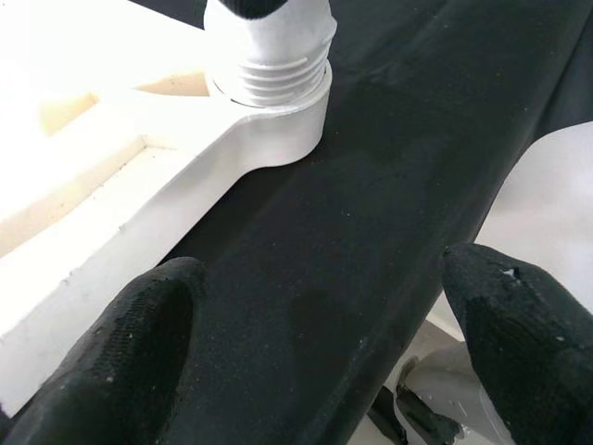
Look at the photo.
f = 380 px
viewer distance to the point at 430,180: 7in
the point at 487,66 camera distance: 9in
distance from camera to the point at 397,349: 6in
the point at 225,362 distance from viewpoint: 6in
